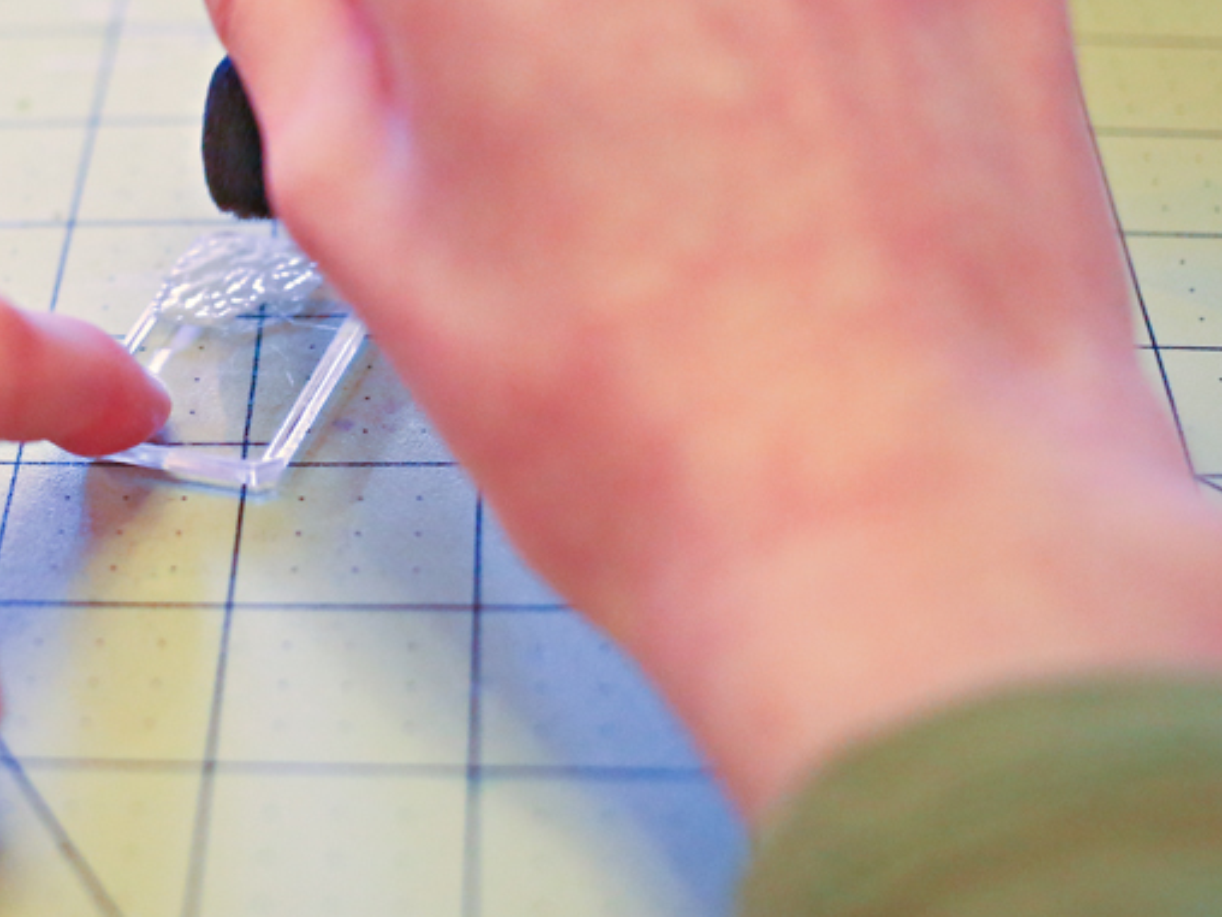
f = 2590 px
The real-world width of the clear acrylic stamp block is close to 2.6 cm.
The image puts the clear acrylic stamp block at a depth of 30.3 cm.
